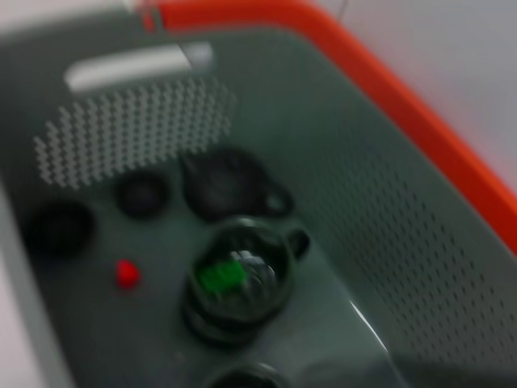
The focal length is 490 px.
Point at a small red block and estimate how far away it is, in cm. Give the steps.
Position in the image: (124, 272)
Edge pixels: (128, 259), (128, 288)
Apparent size = 288 - 259 = 29 px
Physical size ≈ 2.5 cm
Distance = focal length · physical size / apparent size = 490 · 2.5 / 29 = 42.2 cm
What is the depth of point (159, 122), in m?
0.408
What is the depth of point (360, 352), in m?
0.417
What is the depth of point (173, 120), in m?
0.414
